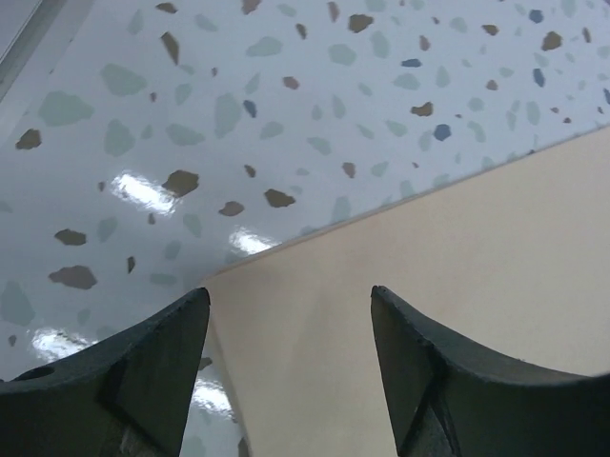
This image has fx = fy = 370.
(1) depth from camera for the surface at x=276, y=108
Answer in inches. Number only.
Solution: 9.0
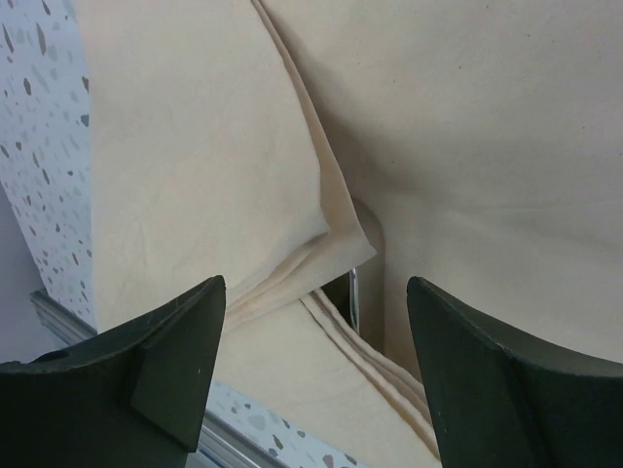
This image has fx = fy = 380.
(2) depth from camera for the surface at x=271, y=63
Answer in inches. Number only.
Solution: 8.1
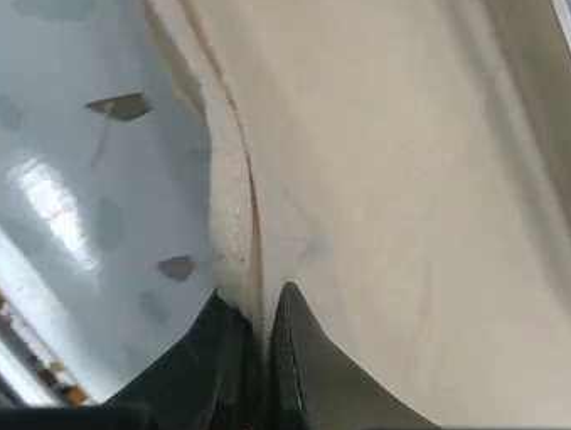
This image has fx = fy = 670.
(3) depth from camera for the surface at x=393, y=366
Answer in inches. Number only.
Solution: 8.7
